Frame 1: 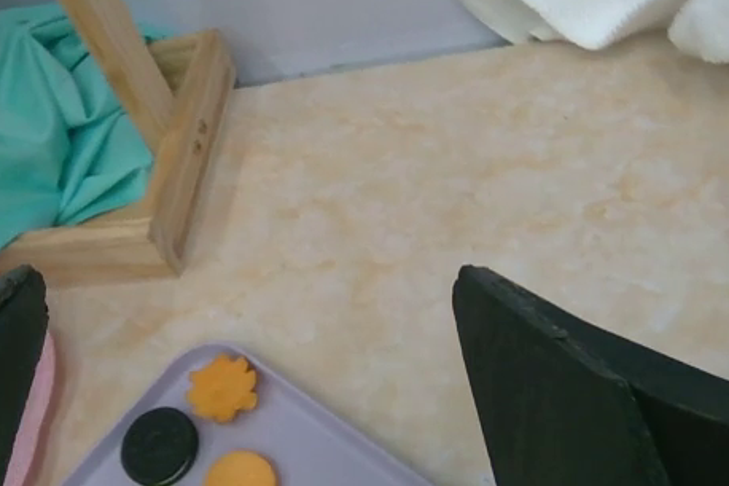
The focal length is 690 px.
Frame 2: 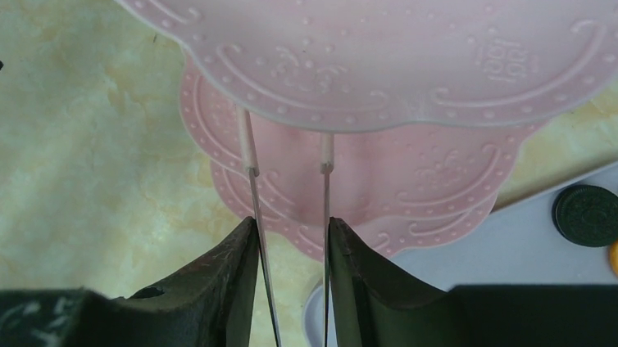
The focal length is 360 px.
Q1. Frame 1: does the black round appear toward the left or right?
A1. Left

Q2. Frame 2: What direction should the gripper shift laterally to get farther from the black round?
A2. Left

